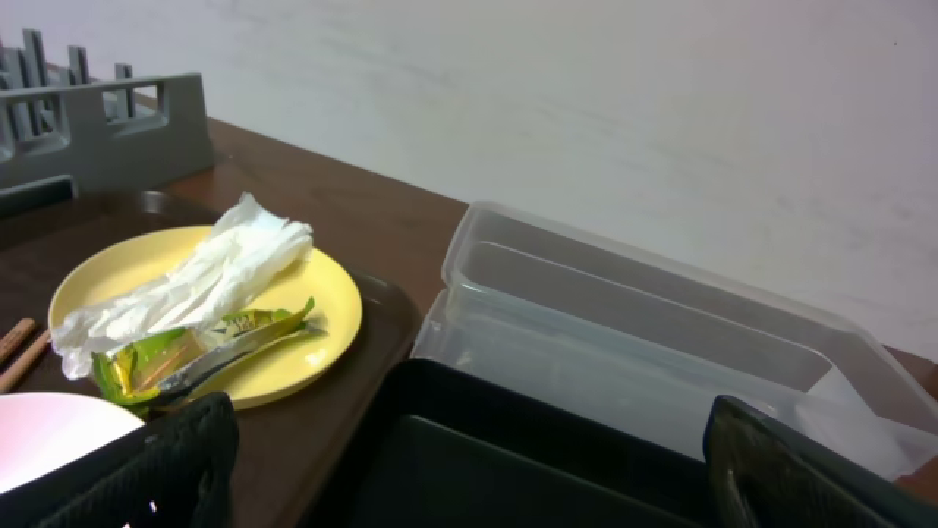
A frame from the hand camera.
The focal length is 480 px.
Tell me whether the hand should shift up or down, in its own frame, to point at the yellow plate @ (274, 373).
down
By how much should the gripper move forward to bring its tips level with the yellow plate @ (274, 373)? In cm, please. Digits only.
17.3
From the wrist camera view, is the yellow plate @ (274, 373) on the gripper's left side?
Yes
